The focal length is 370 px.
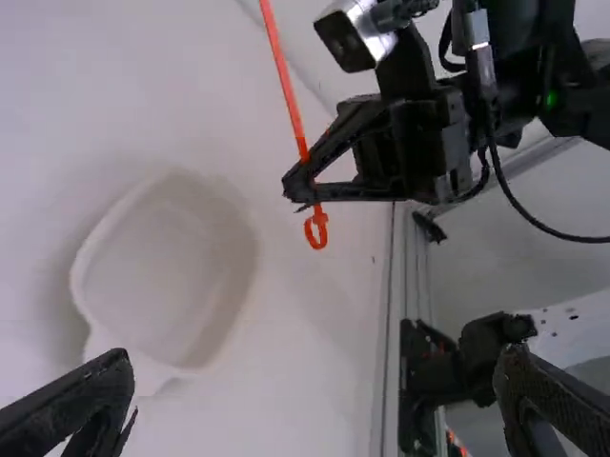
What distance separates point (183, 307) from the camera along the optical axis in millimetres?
347

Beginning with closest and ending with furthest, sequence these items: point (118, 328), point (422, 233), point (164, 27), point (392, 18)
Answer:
point (392, 18), point (118, 328), point (164, 27), point (422, 233)

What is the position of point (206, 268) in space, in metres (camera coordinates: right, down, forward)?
(-0.112, 0.038, 0.390)

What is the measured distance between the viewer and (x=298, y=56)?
2.724 ft

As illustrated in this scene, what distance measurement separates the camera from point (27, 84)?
1.099ft

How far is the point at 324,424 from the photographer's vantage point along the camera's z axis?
416 mm

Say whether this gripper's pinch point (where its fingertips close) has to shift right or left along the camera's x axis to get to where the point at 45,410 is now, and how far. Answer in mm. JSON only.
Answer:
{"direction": "left", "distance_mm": 47}

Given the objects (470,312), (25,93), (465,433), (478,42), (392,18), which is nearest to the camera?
(392,18)

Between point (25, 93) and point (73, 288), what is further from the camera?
point (25, 93)

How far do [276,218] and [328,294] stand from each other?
0.433 feet

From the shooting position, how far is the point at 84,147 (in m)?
0.349

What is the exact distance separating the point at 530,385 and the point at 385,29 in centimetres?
20.6

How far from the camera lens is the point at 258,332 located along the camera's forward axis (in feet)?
1.328

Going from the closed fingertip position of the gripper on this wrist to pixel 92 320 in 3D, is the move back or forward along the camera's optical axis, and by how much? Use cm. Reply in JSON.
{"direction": "forward", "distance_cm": 15.1}

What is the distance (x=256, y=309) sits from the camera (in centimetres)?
42.0

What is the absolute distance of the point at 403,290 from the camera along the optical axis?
66.7 centimetres

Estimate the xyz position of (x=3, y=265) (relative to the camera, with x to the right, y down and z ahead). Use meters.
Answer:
(-0.217, 0.023, 0.258)

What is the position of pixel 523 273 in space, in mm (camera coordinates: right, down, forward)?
(598, 118, 1050)

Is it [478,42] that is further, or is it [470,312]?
[470,312]

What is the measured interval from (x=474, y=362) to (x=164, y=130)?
1.494 ft

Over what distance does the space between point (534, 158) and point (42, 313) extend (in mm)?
893

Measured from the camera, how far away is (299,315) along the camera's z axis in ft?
1.544

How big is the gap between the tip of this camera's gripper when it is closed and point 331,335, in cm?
41.7

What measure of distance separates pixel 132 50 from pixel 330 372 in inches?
18.61

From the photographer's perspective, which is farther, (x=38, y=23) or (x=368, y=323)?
(x=368, y=323)

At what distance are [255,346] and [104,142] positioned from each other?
25.8 centimetres

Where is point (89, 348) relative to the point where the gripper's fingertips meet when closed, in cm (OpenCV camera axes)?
(-14.4, 4.1, 14.2)
